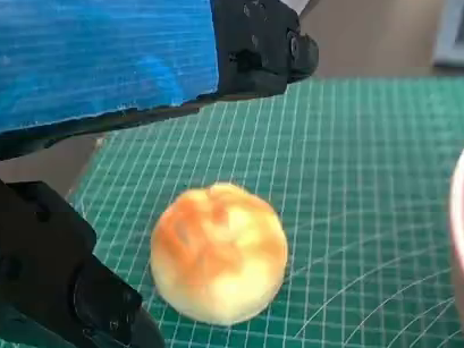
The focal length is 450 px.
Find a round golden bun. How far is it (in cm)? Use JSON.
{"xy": [219, 252], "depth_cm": 21.7}
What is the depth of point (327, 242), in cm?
27.0
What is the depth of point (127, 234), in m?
0.297
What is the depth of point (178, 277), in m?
0.223
